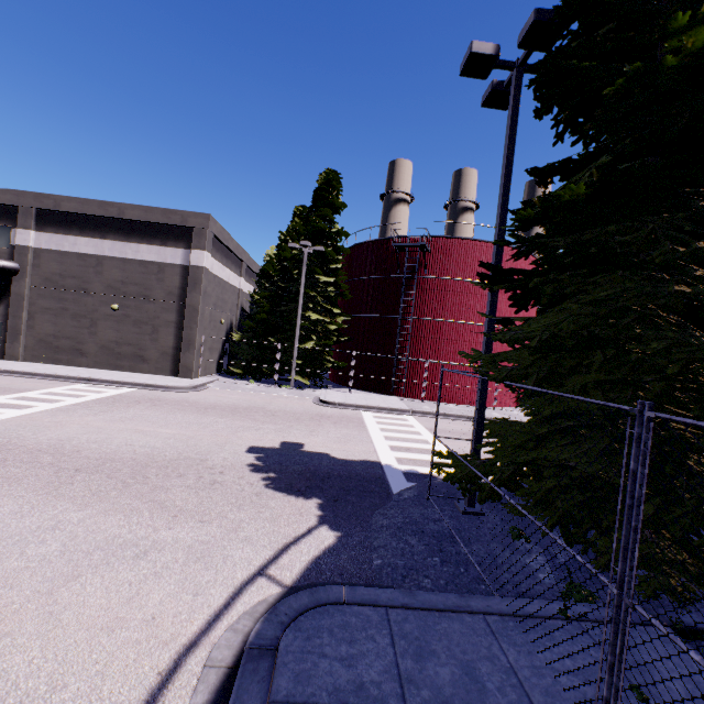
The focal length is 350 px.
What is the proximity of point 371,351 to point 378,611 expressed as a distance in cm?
2391

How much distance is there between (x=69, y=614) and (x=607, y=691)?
18.5 ft

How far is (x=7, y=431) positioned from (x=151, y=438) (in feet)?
12.5

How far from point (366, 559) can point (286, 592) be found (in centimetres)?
157

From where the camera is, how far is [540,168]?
733 centimetres

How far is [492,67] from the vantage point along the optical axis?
7.77 m

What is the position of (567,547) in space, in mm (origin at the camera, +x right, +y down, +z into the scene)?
(2273, 2064, 3721)

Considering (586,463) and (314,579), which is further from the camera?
(314,579)

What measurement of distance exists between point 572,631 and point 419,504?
150 inches

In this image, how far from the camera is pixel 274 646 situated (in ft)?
12.1

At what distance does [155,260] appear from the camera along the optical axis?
2325cm

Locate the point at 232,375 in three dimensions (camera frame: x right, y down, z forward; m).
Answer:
(-9.42, 1.87, 27.78)

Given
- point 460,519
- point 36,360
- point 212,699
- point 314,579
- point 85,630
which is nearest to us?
point 212,699

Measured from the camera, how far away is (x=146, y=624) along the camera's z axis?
412 centimetres

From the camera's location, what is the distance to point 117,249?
75.9 feet

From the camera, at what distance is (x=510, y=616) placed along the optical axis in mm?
4516

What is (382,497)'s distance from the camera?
27.5ft

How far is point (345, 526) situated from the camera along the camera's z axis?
6859 millimetres

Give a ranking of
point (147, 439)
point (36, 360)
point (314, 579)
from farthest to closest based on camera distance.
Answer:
point (36, 360), point (147, 439), point (314, 579)

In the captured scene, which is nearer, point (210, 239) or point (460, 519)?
point (460, 519)

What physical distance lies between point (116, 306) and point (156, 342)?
3.44m

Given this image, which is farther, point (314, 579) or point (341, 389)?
point (341, 389)

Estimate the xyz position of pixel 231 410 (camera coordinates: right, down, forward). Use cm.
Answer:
(-552, 270, 1612)
